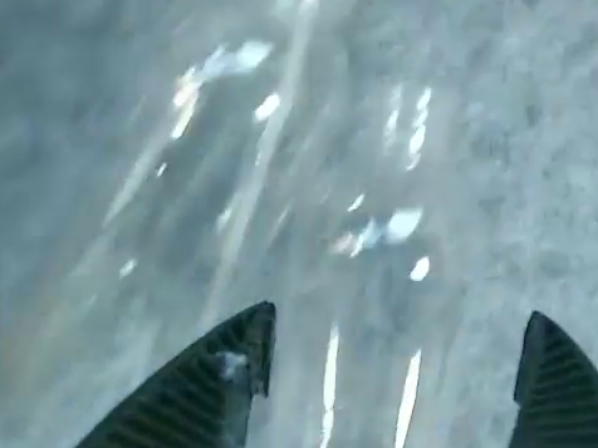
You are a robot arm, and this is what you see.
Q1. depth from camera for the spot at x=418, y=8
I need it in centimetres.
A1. 12.6 cm.

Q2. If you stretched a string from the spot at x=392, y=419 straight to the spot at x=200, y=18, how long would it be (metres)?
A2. 0.117 m.

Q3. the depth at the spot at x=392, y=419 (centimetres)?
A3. 15.9 cm.

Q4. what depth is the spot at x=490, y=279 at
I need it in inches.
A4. 5.7 in.

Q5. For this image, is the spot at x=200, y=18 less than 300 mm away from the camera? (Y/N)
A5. Y.

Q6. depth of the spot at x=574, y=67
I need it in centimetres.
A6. 12.7 cm.

